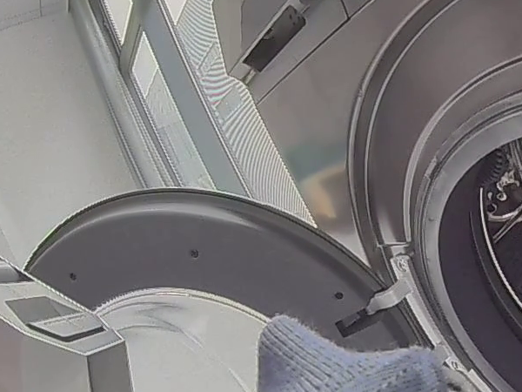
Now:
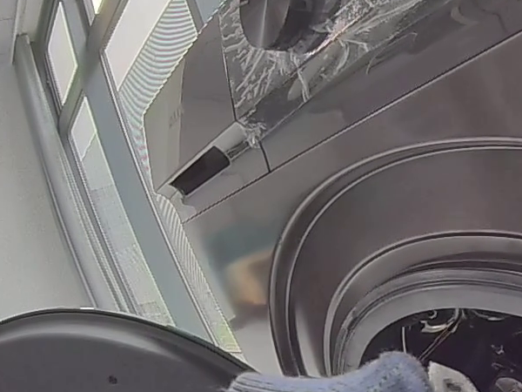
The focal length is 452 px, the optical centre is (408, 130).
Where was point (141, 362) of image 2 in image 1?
[221, 233]
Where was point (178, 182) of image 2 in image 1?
[252, 58]
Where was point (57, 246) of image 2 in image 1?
[128, 180]
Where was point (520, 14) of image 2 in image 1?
out of view
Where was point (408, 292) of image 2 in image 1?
[495, 122]
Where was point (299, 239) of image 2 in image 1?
[379, 90]
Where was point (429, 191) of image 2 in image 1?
[516, 7]
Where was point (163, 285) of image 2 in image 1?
hidden
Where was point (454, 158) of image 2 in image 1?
out of view
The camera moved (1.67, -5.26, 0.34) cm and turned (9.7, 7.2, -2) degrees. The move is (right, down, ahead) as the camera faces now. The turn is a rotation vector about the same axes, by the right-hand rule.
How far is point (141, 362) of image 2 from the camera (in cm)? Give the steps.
Match in image 1: (221, 233)
Lens distortion: too large to triangulate
Depth ≈ 31.2 cm
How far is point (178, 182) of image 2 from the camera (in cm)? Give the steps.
Match in image 1: (252, 58)
Lens distortion: too large to triangulate
Depth ≈ 38.4 cm
